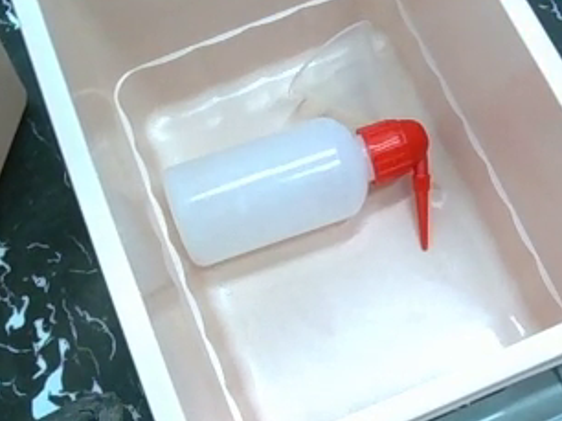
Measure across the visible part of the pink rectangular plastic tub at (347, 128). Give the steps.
True span ≈ 21.1 cm
Endpoints: (90, 232), (552, 47)
Span in pixels = √((552 − 90)² + (232 − 47)²) = 498 px
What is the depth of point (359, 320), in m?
0.459
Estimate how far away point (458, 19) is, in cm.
40.3
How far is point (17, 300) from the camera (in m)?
0.474
